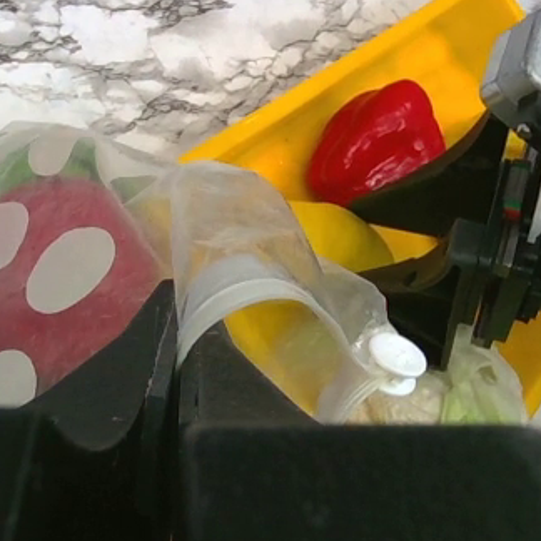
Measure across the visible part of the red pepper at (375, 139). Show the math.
Real span ~ 8.7 cm
Opposite edges: (308, 173), (431, 111)
Span in the image = sqrt((431 - 308)**2 + (173 - 111)**2) = 138 px
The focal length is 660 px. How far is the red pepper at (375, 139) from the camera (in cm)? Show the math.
Distance from the camera = focal length * real span / span in the image = 660 * 8.7 / 138 = 41.6 cm
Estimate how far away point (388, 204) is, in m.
0.372
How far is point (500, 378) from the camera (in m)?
0.336
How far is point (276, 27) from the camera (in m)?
0.472
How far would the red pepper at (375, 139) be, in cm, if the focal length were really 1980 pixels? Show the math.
Distance from the camera = focal length * real span / span in the image = 1980 * 8.7 / 138 = 124.8 cm
